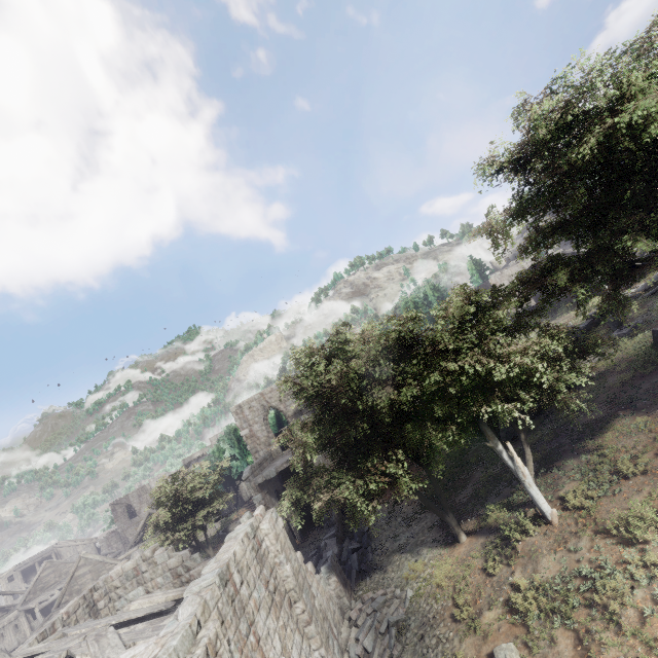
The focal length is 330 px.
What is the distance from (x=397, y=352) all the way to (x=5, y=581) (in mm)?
79182

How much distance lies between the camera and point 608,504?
10.2 m

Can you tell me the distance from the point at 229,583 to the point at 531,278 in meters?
14.8

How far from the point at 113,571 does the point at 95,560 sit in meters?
19.8

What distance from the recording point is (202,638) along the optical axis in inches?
245

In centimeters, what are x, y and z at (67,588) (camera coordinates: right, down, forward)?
(-2326, 2308, 2925)

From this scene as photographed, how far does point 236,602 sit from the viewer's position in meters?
7.96

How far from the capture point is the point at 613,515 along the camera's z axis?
9.16 metres

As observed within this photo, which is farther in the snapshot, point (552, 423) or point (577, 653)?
point (552, 423)

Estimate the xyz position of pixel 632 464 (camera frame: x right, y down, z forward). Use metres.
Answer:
(9.95, 4.43, 10.77)

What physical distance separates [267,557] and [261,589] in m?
1.21

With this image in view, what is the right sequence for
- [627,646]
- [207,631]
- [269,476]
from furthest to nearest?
[269,476]
[627,646]
[207,631]

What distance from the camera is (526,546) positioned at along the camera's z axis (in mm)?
10688

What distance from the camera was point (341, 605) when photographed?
14219 mm

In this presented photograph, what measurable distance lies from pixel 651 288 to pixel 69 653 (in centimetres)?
3671

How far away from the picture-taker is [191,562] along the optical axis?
15539 millimetres

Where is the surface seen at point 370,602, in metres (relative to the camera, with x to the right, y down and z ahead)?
(1.71, 11.28, 13.54)

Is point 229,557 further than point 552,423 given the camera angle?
No

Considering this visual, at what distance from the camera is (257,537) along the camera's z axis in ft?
34.4

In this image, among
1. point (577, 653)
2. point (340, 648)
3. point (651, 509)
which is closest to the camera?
point (577, 653)

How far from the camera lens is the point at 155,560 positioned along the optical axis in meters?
15.4

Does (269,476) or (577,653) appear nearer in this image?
(577,653)

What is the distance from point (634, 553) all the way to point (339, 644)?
10.3 metres
